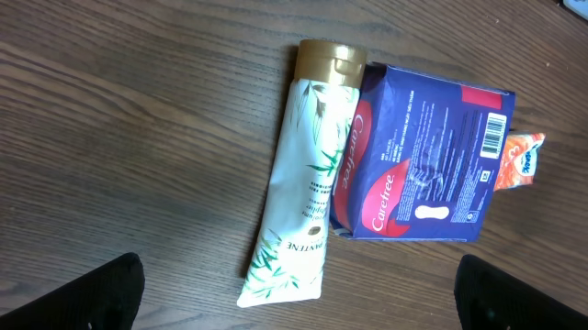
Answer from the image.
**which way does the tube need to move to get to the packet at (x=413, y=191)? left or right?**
right

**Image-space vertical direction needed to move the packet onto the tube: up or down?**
down

